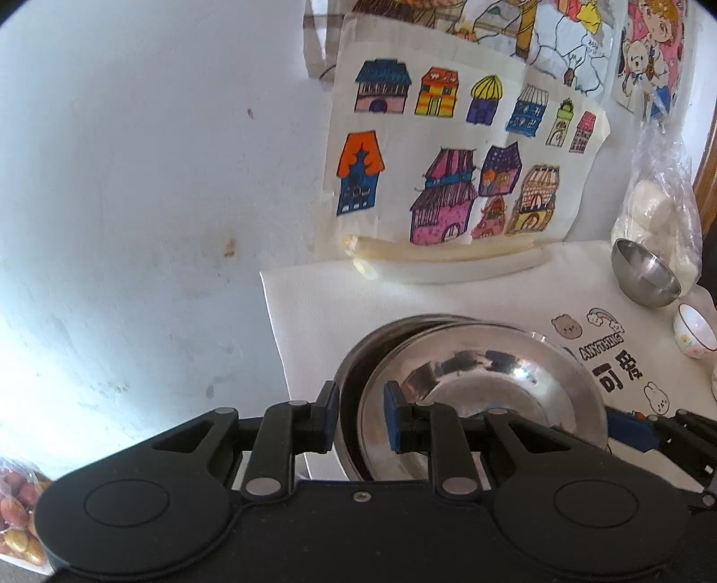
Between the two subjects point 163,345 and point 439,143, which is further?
point 163,345

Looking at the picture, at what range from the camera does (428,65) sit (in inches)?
8.77

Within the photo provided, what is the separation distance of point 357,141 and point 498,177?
6.57 inches

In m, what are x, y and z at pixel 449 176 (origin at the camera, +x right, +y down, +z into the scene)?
(0.087, -0.132, 0.308)

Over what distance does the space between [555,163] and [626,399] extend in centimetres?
28.4

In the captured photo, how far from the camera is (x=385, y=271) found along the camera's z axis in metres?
0.292

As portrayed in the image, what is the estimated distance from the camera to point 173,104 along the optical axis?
0.599 feet

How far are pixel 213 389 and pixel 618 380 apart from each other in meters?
0.468

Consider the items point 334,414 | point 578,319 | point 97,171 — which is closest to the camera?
point 334,414

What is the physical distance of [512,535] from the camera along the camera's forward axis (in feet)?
0.144

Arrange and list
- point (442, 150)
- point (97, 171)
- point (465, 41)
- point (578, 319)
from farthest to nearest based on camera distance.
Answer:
1. point (578, 319)
2. point (442, 150)
3. point (465, 41)
4. point (97, 171)

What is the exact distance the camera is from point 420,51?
21.2 cm

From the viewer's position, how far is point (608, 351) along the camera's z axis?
27.7cm

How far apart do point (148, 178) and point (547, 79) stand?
393 mm

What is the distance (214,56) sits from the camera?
17.0cm

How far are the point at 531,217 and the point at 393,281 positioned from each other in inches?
8.82

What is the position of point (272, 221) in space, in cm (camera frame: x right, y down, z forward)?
(-7.8, -7.7, 28.1)

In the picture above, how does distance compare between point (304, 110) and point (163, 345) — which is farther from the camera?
point (163, 345)

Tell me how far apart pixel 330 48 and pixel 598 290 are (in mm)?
402

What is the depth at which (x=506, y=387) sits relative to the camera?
0.628 ft

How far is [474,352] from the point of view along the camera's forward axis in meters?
0.200

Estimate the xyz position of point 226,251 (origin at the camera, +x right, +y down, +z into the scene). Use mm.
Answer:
(-123, -52, 284)

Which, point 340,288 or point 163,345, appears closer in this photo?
point 340,288
